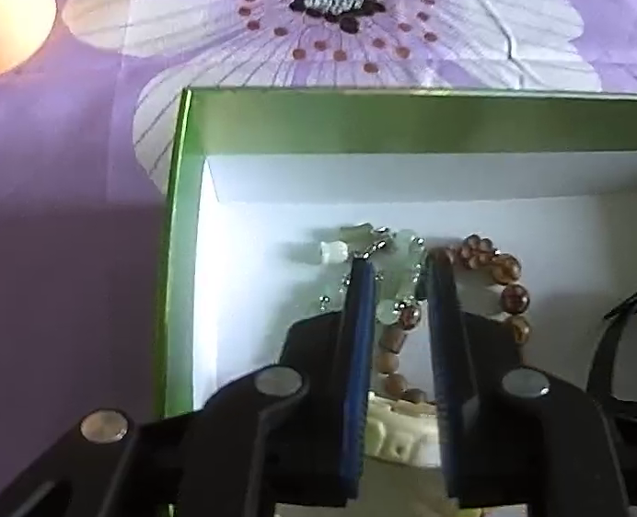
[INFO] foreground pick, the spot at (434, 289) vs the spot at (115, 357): The spot at (434, 289)
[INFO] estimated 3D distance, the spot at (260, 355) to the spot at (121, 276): 2.3 in
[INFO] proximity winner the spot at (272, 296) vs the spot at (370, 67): The spot at (272, 296)
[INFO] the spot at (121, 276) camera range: 7.9 in
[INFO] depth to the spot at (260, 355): 7.6 in
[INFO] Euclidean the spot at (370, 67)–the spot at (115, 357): 6.3 in
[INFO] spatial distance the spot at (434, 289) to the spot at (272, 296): 3.8 in
